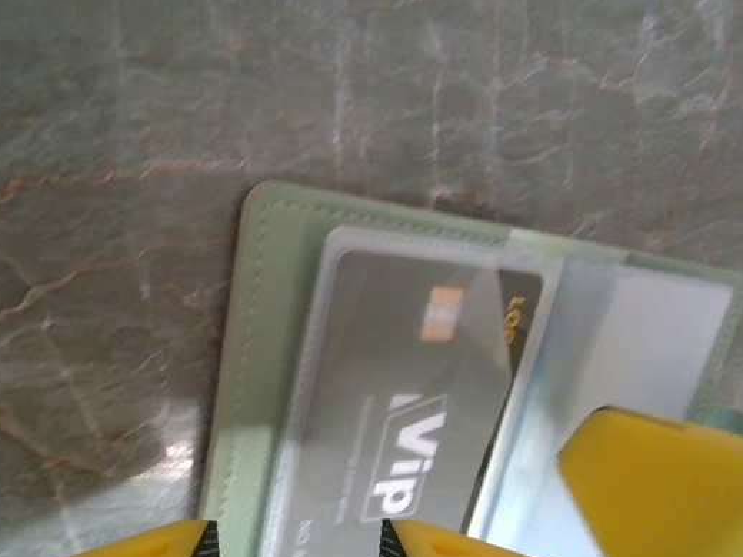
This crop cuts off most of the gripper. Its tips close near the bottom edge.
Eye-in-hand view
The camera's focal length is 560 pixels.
> distance left right from fingers to the sage-green card holder at x=620, y=302?
8.1 cm to the right
> How far ahead of your fingertips is the sage-green card holder at x=620, y=302, counting only the way the gripper faces?
6.3 cm
> Looking at this wrist-camera photo, should the end effector go up or down to be pointed right at the sage-green card holder at x=620, y=302?
up
